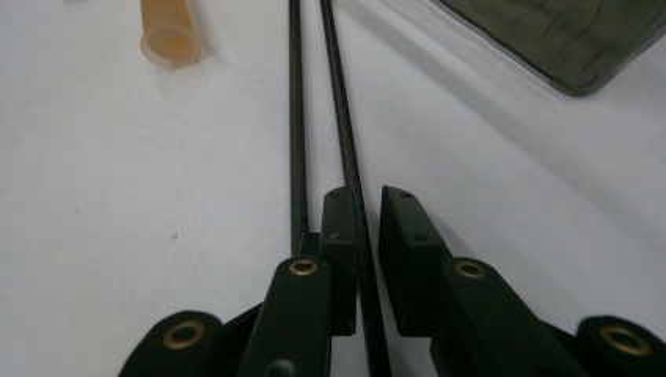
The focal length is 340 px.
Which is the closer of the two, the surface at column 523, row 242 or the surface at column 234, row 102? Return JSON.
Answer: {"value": "surface at column 523, row 242"}
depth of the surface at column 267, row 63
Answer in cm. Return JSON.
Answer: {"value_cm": 13.8}
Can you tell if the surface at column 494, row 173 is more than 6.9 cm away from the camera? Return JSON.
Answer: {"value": true}
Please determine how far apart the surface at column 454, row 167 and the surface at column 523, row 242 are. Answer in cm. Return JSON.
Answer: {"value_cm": 3.3}
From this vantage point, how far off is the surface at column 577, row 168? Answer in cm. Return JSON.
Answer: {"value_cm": 11.7}
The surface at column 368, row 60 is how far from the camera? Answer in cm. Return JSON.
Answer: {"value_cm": 13.6}
